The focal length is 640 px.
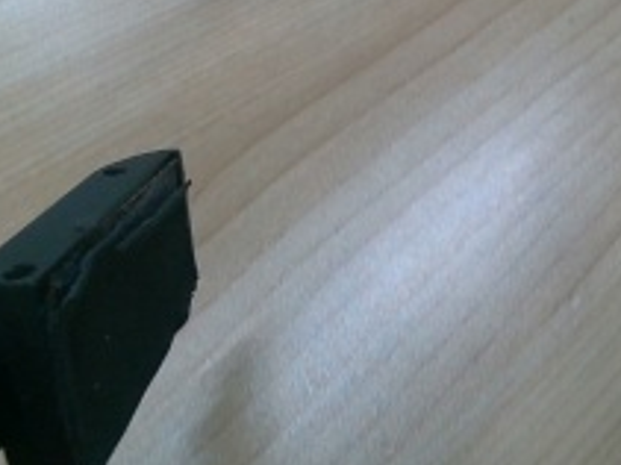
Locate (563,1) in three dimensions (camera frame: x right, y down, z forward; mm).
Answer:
(73, -67, 172)

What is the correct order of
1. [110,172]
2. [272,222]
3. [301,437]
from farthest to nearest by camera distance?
[272,222] → [301,437] → [110,172]

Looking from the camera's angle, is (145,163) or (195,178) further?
(195,178)

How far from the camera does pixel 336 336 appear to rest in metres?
0.131

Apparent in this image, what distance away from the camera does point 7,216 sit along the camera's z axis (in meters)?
0.150

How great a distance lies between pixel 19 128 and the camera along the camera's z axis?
6.37 inches

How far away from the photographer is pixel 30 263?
74 mm

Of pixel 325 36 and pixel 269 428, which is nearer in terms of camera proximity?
pixel 269 428

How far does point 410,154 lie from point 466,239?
0.084 feet

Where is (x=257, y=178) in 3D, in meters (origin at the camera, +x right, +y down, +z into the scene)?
(-0.012, -0.013, 0.150)

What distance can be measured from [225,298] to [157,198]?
1.83 inches

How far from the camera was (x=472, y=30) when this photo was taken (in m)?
0.169

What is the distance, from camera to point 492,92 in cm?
15.8

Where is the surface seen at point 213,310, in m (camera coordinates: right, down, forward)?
(-0.019, 0.016, 0.136)

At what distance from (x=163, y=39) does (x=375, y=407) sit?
0.110 meters

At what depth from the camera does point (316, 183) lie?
0.148m

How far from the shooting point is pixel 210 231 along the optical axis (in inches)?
5.68

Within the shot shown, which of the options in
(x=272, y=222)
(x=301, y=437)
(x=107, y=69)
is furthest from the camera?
(x=107, y=69)

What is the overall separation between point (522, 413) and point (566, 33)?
10.5 cm

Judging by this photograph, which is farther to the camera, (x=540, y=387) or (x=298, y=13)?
(x=298, y=13)

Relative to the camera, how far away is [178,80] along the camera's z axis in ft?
0.543

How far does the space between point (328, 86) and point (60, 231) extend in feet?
0.314

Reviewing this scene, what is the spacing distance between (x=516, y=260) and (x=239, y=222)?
6.1 cm
